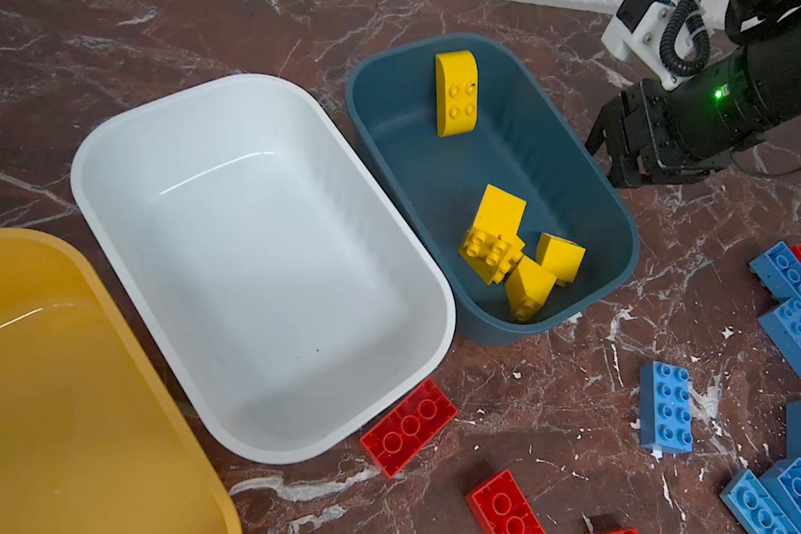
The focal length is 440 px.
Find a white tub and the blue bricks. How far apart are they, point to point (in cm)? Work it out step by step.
White tub: at (261, 275), depth: about 33.5 cm
Blue bricks: at (666, 407), depth: about 34.7 cm
Offset in the image plane: about 32.6 cm
Depth offset = 34.7 - 33.5 = 1.2 cm
Distance = sqrt(offset in the image plane^2 + depth offset^2) = sqrt(32.6^2 + 1.2^2) = 32.6 cm
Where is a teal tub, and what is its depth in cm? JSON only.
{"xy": [527, 137], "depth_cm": 40.3}
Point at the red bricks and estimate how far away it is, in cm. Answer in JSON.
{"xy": [514, 529], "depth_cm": 29.8}
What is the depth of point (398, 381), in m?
0.27
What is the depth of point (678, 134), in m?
0.33
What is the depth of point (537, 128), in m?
0.39
